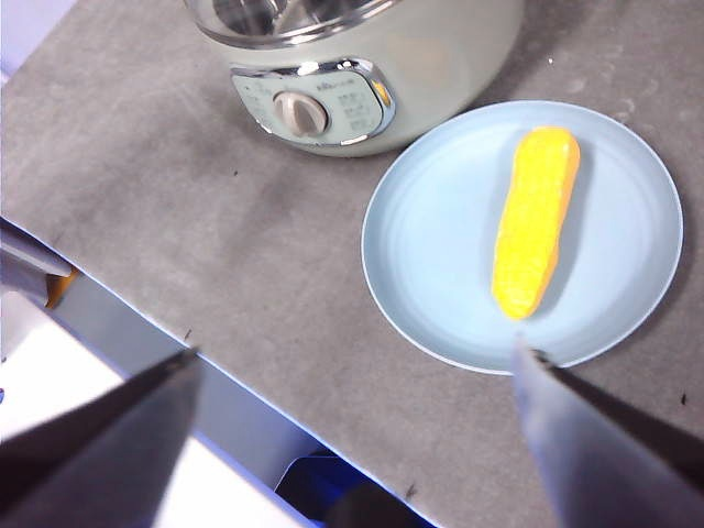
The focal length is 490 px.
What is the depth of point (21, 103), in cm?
66.6
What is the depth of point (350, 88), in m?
0.33
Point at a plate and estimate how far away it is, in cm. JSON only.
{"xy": [429, 243], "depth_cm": 36.3}
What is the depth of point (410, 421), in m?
0.32
